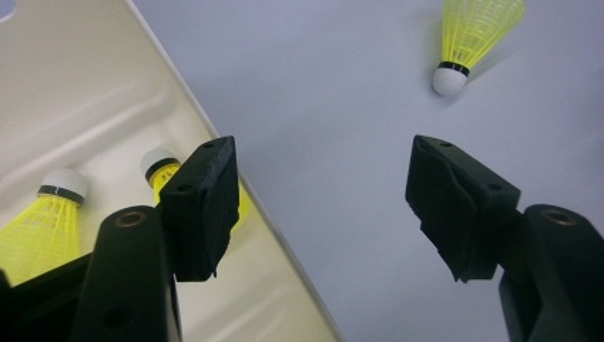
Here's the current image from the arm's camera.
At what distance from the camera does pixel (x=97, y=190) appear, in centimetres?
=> 23.6 cm
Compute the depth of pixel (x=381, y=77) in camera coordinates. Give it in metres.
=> 0.278 m
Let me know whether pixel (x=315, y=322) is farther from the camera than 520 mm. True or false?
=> false
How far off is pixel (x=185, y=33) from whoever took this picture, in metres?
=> 0.266 m
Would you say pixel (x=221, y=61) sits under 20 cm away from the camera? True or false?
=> false
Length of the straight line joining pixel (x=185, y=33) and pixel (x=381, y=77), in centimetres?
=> 17.5 cm
